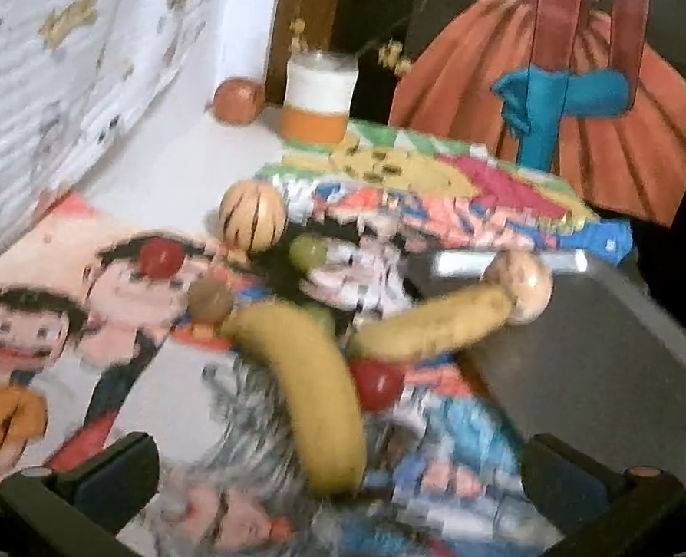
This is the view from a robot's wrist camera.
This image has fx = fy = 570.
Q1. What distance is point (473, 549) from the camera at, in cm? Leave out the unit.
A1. 21.5

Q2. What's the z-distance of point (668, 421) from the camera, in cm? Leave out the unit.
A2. 31.9

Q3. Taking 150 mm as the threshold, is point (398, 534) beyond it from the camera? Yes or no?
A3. yes

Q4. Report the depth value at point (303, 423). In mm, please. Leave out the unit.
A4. 239

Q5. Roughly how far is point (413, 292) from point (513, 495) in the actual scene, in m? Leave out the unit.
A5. 0.186

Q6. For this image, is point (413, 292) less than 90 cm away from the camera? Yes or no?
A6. yes

